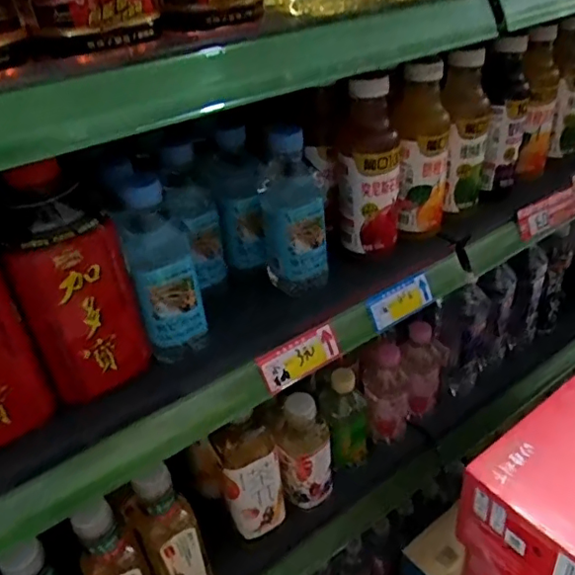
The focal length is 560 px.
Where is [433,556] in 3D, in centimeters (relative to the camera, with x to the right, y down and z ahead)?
(22.6, 41.7, 87.3)

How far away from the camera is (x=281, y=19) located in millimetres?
438

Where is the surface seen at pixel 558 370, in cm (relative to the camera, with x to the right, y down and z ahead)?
(51.6, 15.9, 107.1)

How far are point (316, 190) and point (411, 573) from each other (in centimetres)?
69.1

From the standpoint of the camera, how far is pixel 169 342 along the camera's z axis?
1.678ft

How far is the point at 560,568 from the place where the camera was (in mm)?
598

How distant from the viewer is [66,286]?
429mm

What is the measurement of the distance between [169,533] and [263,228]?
0.355 m

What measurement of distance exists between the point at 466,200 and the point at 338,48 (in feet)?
1.103

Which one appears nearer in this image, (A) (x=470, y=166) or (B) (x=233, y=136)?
(B) (x=233, y=136)

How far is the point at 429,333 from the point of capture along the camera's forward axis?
812mm

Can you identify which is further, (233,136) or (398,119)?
(398,119)

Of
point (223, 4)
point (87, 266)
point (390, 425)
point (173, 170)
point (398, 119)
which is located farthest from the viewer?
point (390, 425)

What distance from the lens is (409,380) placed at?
782mm

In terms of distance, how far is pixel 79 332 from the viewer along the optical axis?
0.451 m

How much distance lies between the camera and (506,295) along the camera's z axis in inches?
36.22

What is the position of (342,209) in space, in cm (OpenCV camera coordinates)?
(6.0, -8.5, 61.9)

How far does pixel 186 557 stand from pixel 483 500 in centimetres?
35.0

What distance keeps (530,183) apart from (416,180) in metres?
0.235

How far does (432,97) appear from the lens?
604 mm

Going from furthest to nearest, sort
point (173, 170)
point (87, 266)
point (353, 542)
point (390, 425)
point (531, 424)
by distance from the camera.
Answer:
point (353, 542)
point (390, 425)
point (531, 424)
point (173, 170)
point (87, 266)

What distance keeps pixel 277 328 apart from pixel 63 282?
224 millimetres

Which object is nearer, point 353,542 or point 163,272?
point 163,272
